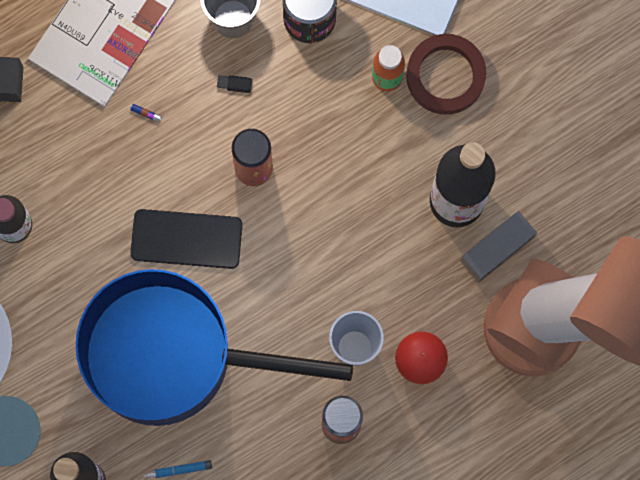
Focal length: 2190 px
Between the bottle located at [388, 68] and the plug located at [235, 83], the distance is 23 centimetres.
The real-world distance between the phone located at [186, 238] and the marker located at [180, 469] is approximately 32 centimetres.
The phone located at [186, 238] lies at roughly 301 centimetres from the camera.
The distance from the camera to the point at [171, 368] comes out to 298 centimetres.
